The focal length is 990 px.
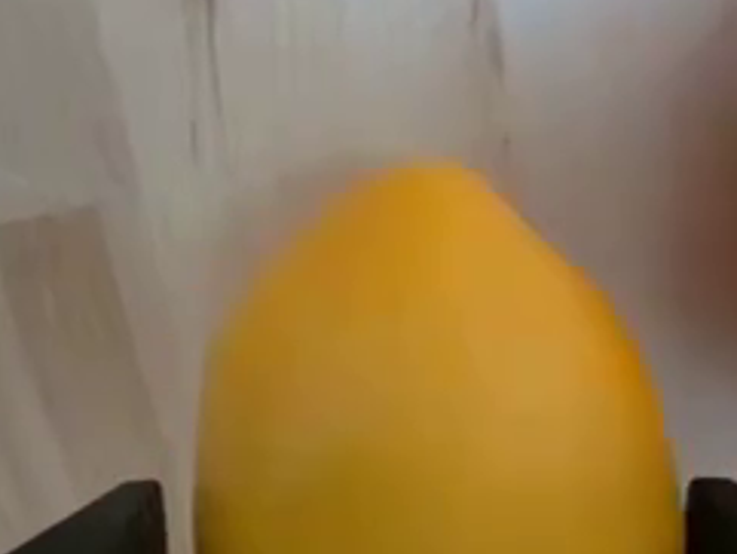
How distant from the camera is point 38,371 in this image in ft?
0.41

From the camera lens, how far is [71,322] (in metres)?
0.12

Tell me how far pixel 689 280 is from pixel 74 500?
87 millimetres

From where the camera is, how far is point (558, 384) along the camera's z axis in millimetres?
90

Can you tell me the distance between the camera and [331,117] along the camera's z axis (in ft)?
0.40

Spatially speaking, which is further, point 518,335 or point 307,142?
point 307,142

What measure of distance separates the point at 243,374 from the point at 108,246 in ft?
0.11

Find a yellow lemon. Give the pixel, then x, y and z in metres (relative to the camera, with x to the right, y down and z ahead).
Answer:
(435, 506), at (0.006, 0.020, 0.087)

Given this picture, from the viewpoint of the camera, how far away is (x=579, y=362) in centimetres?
9.2

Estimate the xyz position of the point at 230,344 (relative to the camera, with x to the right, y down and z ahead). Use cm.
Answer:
(-1.4, 0.7, 10.0)

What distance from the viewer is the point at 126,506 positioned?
0.10 meters

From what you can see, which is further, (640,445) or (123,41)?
(123,41)

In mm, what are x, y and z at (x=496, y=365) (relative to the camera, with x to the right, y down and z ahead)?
(11, 8, 89)

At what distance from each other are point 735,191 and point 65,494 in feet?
0.32

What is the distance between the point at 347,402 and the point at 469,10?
0.177 feet

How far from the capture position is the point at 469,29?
12.0 centimetres

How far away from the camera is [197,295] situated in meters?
0.12

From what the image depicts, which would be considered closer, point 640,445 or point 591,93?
point 640,445
